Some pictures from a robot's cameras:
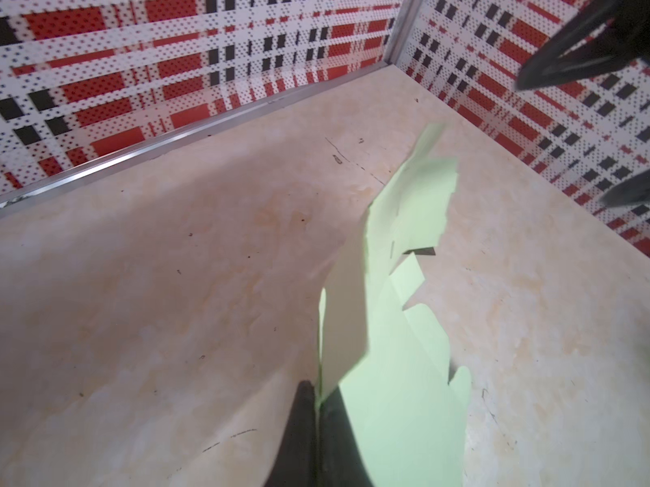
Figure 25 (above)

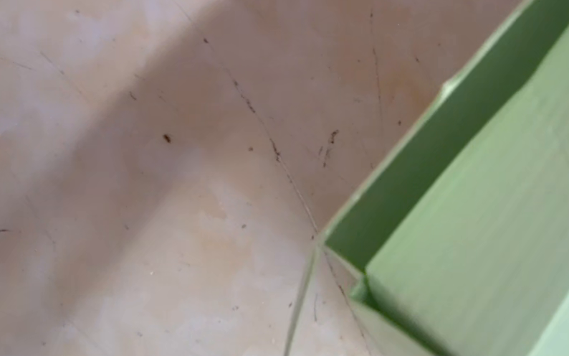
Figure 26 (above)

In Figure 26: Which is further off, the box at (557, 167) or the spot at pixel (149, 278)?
spot at pixel (149, 278)
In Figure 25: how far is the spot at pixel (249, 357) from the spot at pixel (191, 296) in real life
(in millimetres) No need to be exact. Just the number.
91
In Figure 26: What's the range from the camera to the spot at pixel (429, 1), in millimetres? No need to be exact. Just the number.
212
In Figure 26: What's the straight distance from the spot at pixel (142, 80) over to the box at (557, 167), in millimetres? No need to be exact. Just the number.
156
